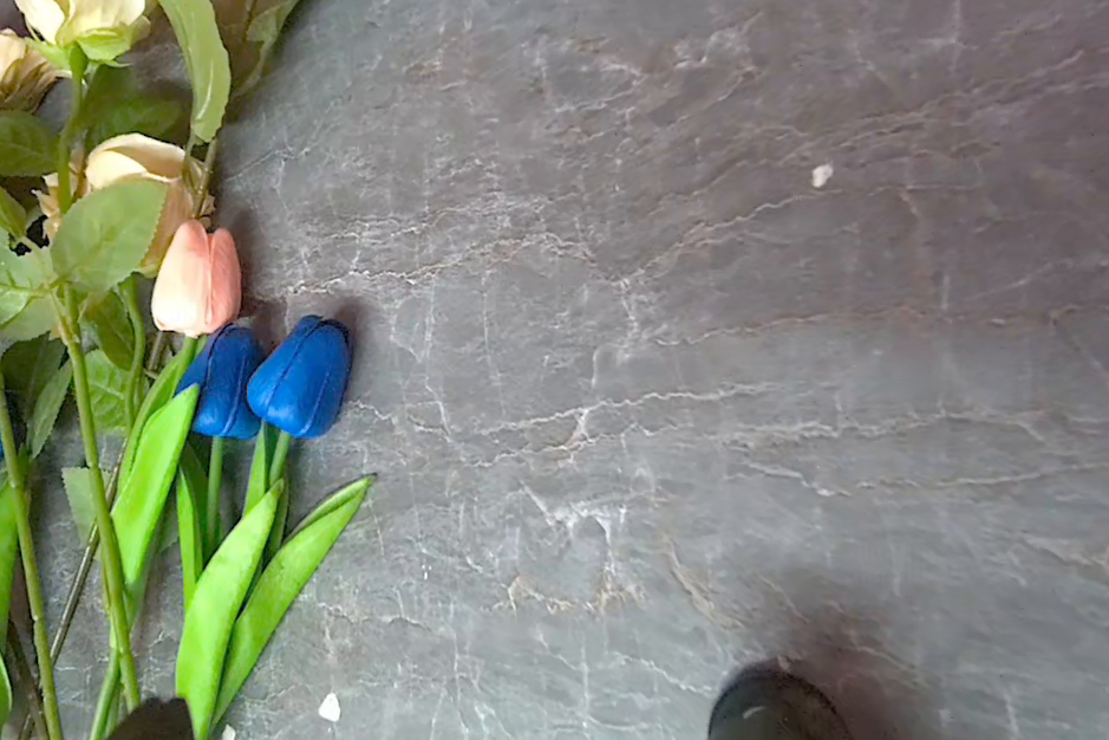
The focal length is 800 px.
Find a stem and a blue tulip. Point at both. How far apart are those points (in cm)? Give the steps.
Stem: pixel (14, 465), depth ~ 36.3 cm
Blue tulip: pixel (298, 385), depth ~ 29.6 cm
Offset across the image ~ 14.9 cm
Depth offset = 36.3 - 29.6 = 6.7 cm
Total distance = sqrt(offset across the image**2 + depth offset**2) = sqrt(14.9**2 + 6.7**2) = 16.3 cm
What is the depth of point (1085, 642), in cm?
19.9
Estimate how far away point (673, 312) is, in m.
0.265
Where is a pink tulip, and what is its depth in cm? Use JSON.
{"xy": [195, 292], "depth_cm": 33.0}
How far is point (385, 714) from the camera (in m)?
0.279
